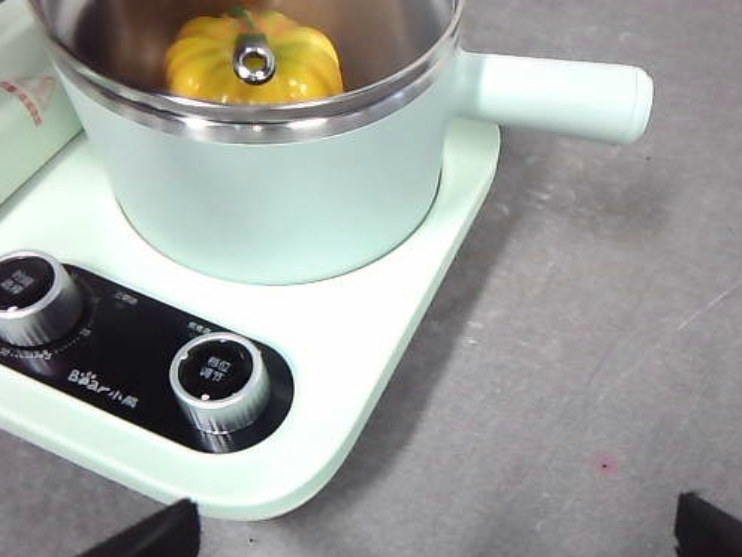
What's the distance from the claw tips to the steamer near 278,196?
Around 16.7 cm, I'd say.

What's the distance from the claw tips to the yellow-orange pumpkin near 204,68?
Around 24.1 cm, I'd say.

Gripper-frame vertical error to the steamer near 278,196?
The up/down move of the end effector in its own frame that lines it up with the steamer near 278,196 is 3.7 cm up.

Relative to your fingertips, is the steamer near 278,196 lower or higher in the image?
In the image, the steamer near 278,196 appears higher than the fingertips.

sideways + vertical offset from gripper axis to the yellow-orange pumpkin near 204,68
You'd move 9.8 cm to the left and 8.2 cm up.

